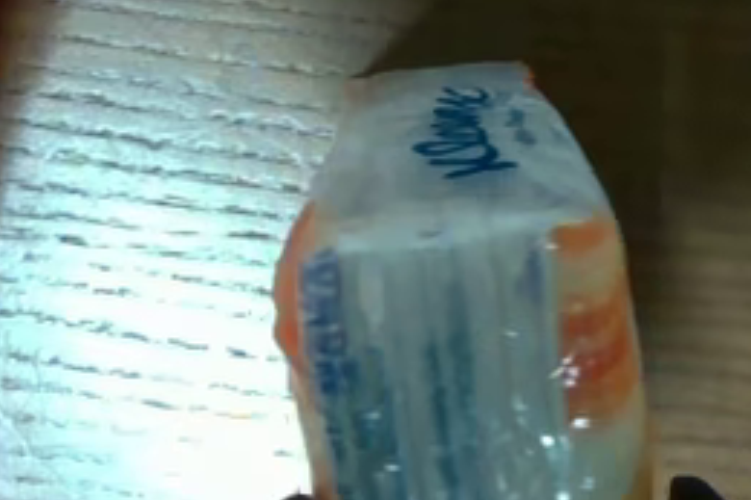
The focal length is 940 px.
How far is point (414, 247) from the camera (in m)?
0.073
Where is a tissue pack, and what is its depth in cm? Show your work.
Pixel: (469, 403)
Endpoints: (306, 430), (642, 396)
Span in the image = √((642 - 306)² + (430 - 396)²) = 338 px
Real span ≈ 2.9 cm
Distance = focal length · real span / span in the image = 940 · 2.9 / 338 = 8.1 cm
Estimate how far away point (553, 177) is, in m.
0.079
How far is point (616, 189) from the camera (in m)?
0.124
